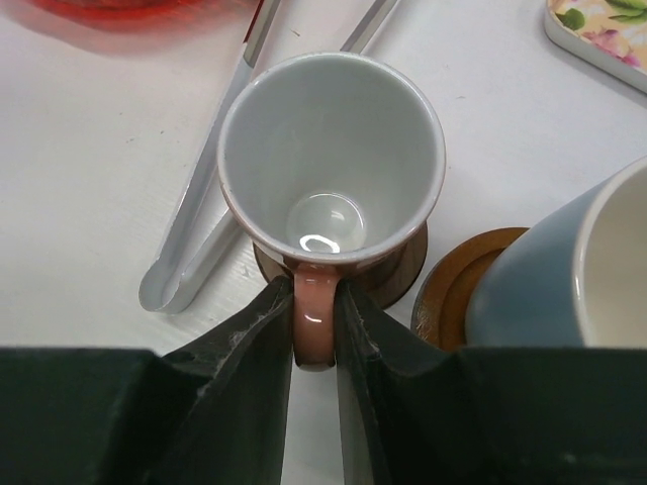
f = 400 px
Q1. Is the target, the light-blue cup, left or right of where the fingers are?
A1. Right

Q2. fingertips to the flowered tray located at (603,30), forward component along the gripper's pointing direction only? [metres] Round it.
A2. 0.17 metres

Q3. Does aligning the hand with the flowered tray involve moving right?
A3. Yes

